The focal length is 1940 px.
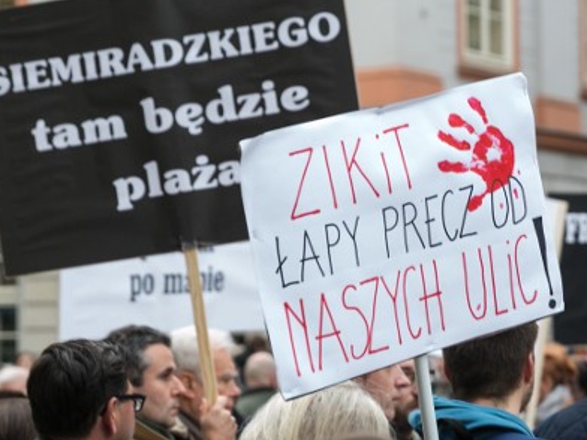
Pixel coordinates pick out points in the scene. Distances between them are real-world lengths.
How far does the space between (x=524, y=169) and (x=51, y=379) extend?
1377 mm

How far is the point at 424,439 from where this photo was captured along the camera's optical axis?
185 inches

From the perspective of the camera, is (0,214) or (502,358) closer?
(502,358)

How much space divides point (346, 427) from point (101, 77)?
11.0ft

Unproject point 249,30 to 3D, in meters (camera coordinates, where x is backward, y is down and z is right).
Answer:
(-7.57, -0.74, -0.17)

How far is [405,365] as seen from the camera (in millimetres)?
7844

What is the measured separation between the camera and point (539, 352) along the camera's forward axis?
9.96 metres

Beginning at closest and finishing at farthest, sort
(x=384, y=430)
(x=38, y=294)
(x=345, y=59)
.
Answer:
(x=384, y=430)
(x=345, y=59)
(x=38, y=294)

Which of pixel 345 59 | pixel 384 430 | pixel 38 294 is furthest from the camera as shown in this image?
pixel 38 294

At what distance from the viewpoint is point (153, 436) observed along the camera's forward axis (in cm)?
657

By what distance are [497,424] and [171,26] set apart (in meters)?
3.24

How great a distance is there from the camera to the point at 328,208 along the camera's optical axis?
496 cm

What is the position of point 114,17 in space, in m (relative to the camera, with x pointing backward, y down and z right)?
(-7.69, -0.80, -0.71)

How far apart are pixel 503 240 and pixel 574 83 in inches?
825

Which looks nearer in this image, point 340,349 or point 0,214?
point 340,349

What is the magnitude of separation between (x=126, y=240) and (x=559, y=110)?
18197 mm

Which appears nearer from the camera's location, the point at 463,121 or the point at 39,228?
the point at 463,121

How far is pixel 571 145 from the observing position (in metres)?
25.3

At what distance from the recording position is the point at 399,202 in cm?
504

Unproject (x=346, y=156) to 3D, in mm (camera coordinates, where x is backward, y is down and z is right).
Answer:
(-4996, -164, 137)

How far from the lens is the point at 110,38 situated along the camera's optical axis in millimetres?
7700

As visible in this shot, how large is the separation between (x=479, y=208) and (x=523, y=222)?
0.13 metres

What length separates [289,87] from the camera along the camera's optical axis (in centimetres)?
749
